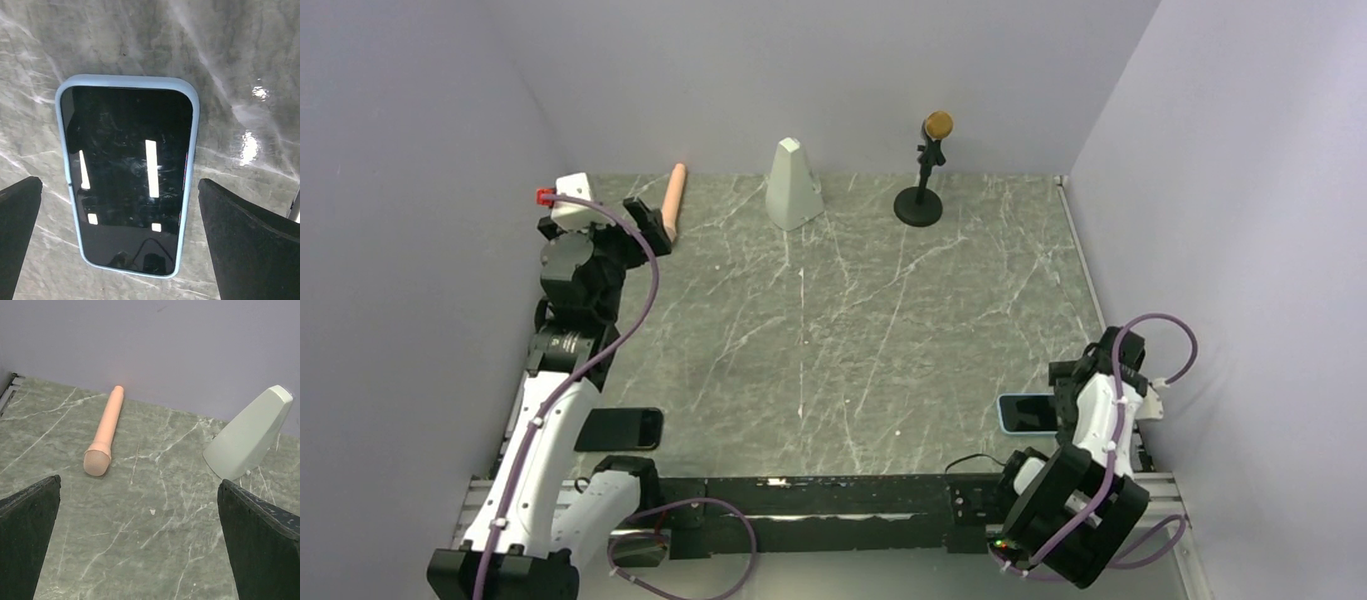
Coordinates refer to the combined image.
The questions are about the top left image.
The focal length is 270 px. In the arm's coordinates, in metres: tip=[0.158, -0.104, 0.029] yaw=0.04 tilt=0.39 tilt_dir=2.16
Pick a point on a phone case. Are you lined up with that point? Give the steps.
Phone case: pixel (127, 80)
Spot straight below the gripper: (123, 168)
Error right in the picture ≈ 0.003 m
Error up in the picture ≈ 0.053 m
Picture right, in the arm's axes = (cos(yaw), sin(yaw)) = (cos(0.04), sin(0.04)) = (0.999, 0.040)
Picture up, in the arm's axes = (-sin(yaw), cos(yaw)) = (-0.040, 0.999)
Move = error right · picture right + error up · picture up = 0.003 · (0.999, 0.040) + 0.053 · (-0.040, 0.999) = (0.001, 0.053) m
Goal = tip + move = (0.158, -0.104) + (0.001, 0.053) = (0.159, -0.051) m
Distance to move = √(0.001² + 0.053²) = 0.053 m
Lined up (within 0.02 m)? 0.053 ≥ 0.02, so no
